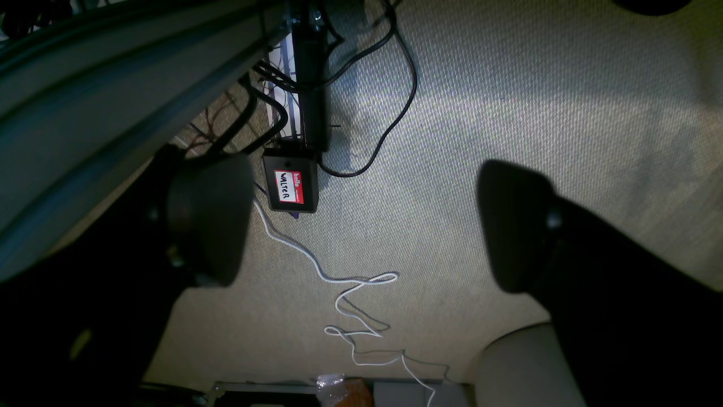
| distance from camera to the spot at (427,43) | 20.2 cm |
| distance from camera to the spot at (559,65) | 20.7 cm |
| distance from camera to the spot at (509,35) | 19.7 cm |
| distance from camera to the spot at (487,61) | 20.7 cm |
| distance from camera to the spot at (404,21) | 19.5 cm |
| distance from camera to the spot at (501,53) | 20.4 cm |
